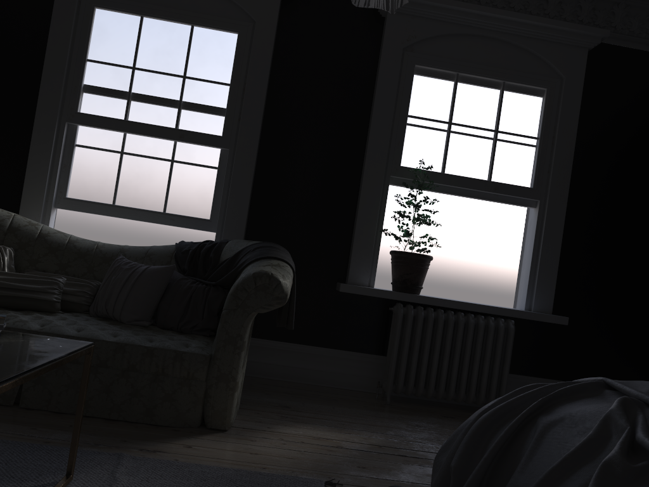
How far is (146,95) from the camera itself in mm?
4770

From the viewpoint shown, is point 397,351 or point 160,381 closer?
point 160,381

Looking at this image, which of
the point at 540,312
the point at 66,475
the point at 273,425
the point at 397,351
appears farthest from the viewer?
the point at 540,312

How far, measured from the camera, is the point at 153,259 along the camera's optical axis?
13.7ft

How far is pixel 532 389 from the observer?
8.38ft

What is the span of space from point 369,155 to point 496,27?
1600 millimetres

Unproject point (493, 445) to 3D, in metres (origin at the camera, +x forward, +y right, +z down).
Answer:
(2.22, 0.67, 0.75)

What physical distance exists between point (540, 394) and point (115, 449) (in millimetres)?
1978

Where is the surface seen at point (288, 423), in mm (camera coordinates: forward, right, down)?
(3569, -227, 1074)

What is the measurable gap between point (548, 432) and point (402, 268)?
8.72 feet

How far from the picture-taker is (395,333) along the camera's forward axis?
4621 mm

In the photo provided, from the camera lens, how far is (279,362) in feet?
16.0

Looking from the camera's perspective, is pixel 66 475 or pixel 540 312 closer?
pixel 66 475

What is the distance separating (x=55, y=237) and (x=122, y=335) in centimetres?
135

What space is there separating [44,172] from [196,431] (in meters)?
2.75

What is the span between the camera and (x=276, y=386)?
4.60 metres

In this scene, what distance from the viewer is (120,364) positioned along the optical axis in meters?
3.19

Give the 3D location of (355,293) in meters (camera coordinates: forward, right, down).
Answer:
(4.97, 0.27, 0.35)

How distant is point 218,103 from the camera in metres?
4.82

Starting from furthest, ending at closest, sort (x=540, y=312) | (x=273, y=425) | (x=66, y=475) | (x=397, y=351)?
(x=540, y=312)
(x=397, y=351)
(x=273, y=425)
(x=66, y=475)

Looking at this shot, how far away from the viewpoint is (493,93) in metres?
5.02

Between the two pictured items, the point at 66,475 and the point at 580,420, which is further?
the point at 66,475

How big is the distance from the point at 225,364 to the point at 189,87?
2.66 metres
